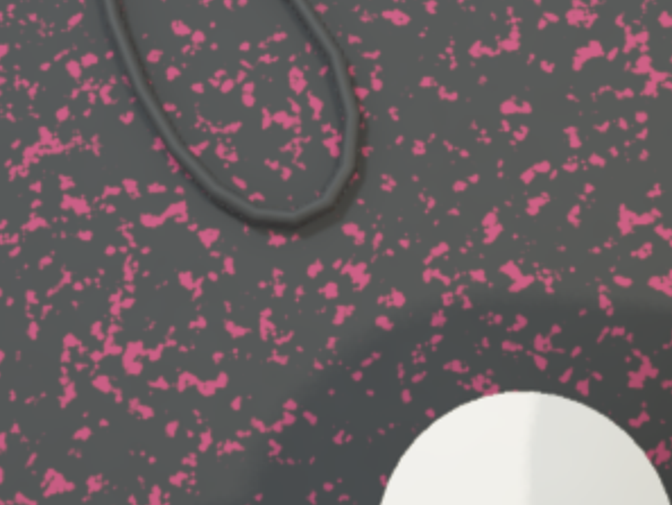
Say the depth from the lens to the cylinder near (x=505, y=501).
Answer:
4.8 inches
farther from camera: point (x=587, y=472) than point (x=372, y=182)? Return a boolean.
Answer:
false
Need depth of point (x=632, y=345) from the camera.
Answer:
8.2 inches
